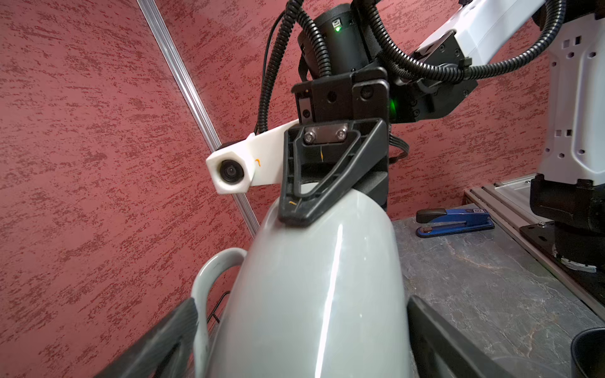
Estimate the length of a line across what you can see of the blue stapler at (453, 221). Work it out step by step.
Actual span ≈ 5.5 cm
Edges: (452, 209), (455, 233)
Apparent span = √((455 - 452)² + (233 - 209)²) = 24 px
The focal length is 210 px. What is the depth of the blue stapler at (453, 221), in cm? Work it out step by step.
Depth = focal length · actual span / apparent span = 210 · 5.5 / 24 = 48.1 cm
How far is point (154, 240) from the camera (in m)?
0.502
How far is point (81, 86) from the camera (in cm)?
44.6
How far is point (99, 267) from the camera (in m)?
0.396
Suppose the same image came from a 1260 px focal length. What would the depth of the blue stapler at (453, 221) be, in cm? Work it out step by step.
Depth = focal length · actual span / apparent span = 1260 · 5.5 / 24 = 288.8 cm
